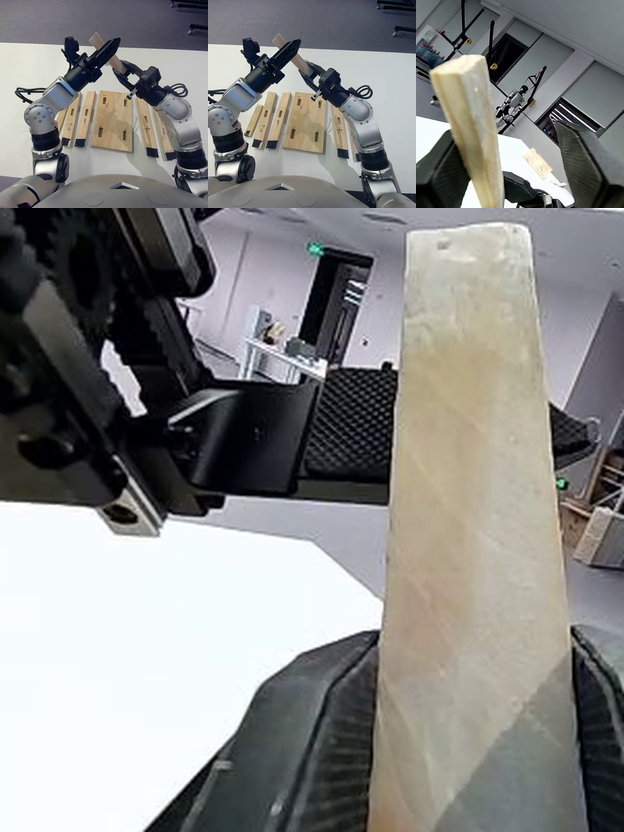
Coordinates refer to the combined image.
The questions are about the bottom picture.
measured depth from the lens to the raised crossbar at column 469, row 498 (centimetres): 10.6
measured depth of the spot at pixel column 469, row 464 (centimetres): 11.0
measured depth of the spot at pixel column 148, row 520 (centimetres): 15.2
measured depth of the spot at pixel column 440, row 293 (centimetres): 13.5
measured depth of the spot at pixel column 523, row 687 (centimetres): 8.4
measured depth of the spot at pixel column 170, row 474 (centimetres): 14.7
